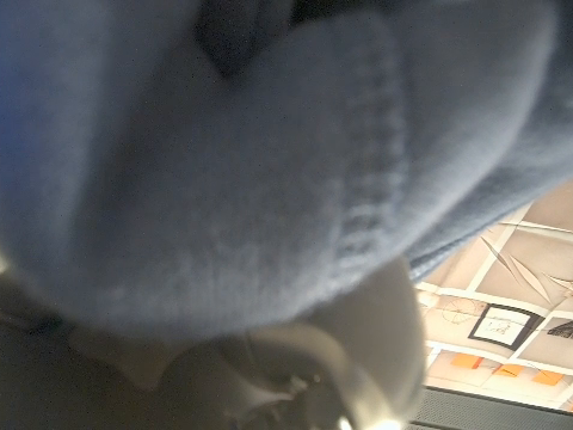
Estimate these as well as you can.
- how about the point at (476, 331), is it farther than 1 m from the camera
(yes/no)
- no
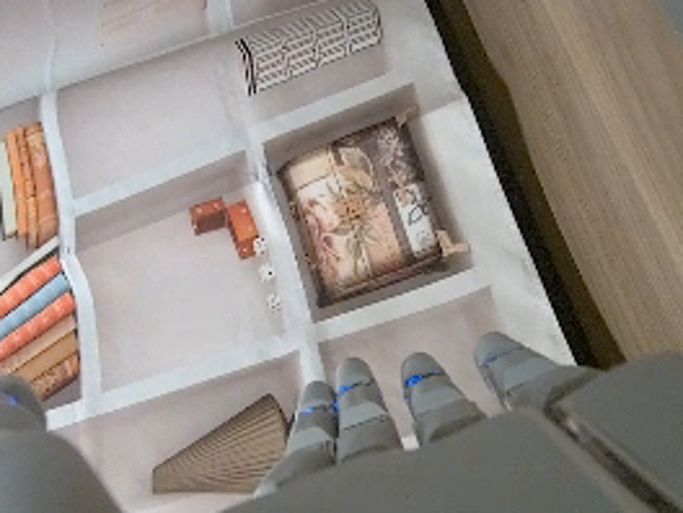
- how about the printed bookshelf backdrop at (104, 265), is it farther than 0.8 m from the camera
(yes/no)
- no
